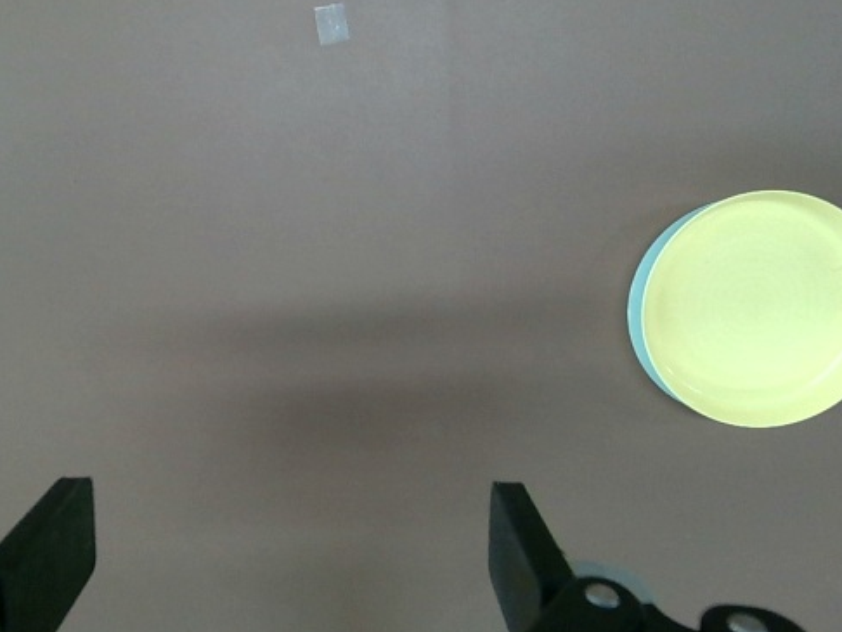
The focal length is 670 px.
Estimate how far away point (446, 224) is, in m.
0.547
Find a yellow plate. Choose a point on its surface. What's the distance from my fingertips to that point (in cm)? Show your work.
Where the fingertips would meet: at (294, 496), depth ~ 16.4 cm
Yellow plate: at (764, 303), depth ~ 53.1 cm
Ahead = object depth - fingertip depth = 53.1 - 16.4 = 36.7 cm
Right of the fingertips ~ 35.2 cm
Down from the fingertips ~ -1.4 cm
Straight-line distance = sqrt(ahead**2 + right**2 + down**2) = sqrt(36.7**2 + 35.2**2 + (-1.4)**2) = 50.9 cm
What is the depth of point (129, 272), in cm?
57.1
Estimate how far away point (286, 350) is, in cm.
57.2
